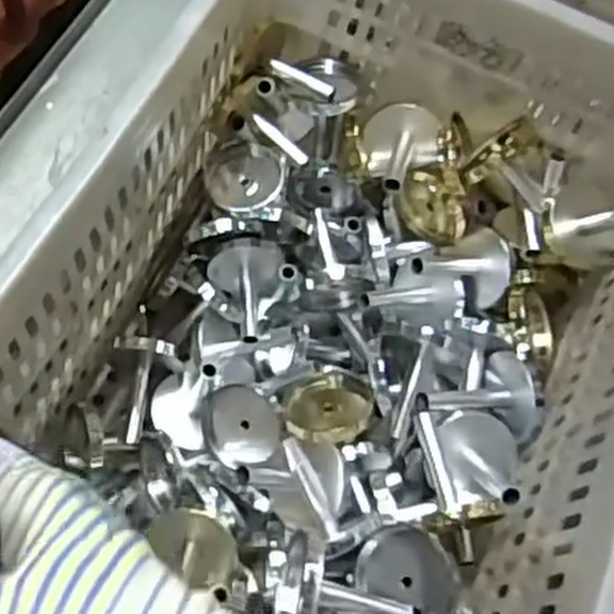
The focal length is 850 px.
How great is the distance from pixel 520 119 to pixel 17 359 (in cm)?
39.1

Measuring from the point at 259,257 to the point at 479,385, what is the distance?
0.202 metres

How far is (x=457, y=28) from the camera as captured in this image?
2.211 ft

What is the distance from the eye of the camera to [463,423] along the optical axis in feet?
2.099

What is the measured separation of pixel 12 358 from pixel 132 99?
167mm

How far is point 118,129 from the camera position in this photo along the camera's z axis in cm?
48.0

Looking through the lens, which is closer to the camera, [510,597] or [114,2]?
[510,597]

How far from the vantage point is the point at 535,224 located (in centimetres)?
64.3

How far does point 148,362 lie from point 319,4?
12.03 inches

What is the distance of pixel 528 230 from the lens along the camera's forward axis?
0.649 metres

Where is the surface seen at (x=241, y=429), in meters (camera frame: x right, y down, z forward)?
(-0.050, 0.087, 0.645)

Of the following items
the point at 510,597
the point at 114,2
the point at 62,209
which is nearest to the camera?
the point at 62,209

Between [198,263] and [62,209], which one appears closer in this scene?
[62,209]

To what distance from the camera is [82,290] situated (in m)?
0.534

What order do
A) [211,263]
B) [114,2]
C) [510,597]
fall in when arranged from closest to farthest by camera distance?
[510,597] < [114,2] < [211,263]

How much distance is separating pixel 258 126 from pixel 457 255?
7.36 inches

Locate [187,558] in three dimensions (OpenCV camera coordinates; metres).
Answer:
(-0.082, 0.164, 0.591)

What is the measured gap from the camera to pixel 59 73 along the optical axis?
0.615 metres

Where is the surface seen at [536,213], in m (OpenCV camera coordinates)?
(0.167, -0.071, 0.642)

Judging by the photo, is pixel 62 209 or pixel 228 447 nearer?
pixel 62 209

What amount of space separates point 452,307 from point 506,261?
0.173 ft

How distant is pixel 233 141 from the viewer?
66.8 cm

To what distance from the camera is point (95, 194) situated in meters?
0.481
